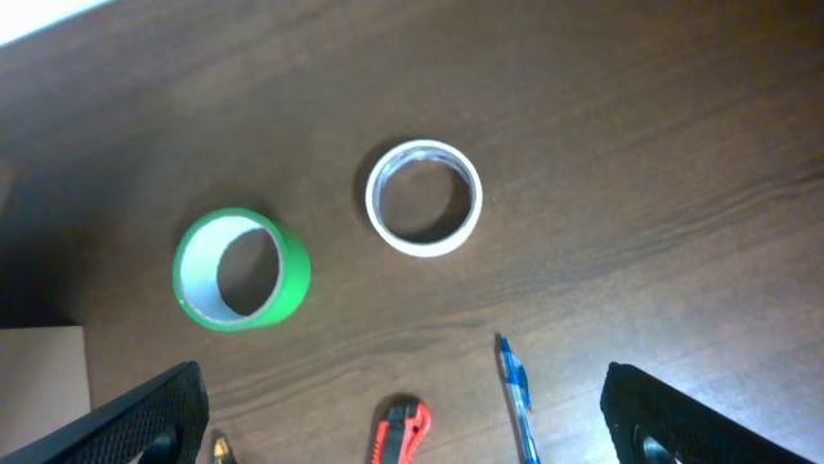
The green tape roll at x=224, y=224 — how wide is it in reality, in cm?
about 9.9 cm

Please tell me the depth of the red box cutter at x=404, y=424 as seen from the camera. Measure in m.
about 0.312 m

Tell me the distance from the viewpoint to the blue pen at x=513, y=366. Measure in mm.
about 316 mm

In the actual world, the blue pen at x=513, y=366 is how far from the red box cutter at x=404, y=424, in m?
about 0.092 m

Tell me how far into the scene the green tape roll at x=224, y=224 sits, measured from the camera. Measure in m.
about 0.326 m

